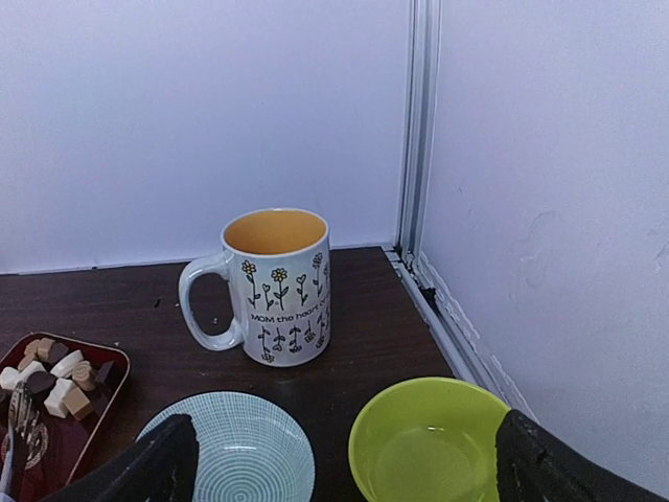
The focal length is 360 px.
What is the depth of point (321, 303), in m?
0.287
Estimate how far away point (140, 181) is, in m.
0.428
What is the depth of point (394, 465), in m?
0.211
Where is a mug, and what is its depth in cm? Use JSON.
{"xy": [273, 261], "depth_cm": 24.4}
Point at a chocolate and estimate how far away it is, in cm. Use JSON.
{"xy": [108, 379], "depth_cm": 24.1}
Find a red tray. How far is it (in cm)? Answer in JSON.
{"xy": [70, 441], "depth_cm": 20.2}
